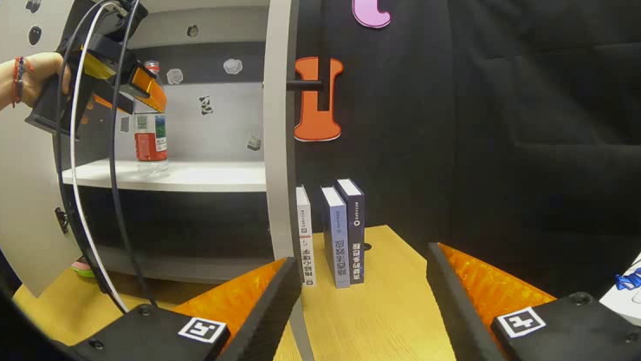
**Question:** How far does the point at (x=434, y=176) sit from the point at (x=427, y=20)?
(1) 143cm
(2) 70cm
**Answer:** (2) 70cm

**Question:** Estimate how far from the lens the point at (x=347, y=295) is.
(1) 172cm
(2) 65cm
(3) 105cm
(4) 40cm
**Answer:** (2) 65cm

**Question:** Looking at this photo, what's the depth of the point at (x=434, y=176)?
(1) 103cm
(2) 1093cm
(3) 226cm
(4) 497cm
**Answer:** (1) 103cm

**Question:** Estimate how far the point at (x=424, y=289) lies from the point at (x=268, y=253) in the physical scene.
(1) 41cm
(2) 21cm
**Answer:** (1) 41cm

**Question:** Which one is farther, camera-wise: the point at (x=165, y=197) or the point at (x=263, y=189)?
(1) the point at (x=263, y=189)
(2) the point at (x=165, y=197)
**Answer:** (2) the point at (x=165, y=197)

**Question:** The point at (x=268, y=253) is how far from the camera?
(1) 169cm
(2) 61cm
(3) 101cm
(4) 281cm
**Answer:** (2) 61cm

